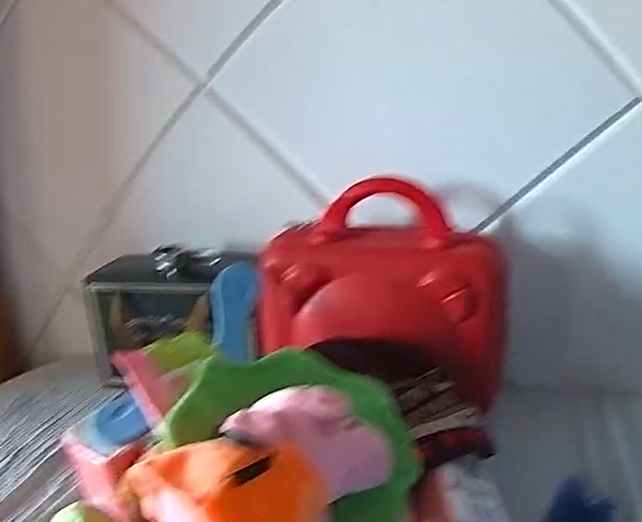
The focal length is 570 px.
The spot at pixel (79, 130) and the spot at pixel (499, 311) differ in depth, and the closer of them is the spot at pixel (499, 311).
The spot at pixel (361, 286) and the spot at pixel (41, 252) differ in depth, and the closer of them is the spot at pixel (361, 286).
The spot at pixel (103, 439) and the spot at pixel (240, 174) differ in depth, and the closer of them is the spot at pixel (103, 439).
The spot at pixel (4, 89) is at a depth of 0.868 metres.
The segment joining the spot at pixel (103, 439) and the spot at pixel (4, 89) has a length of 0.711 metres.
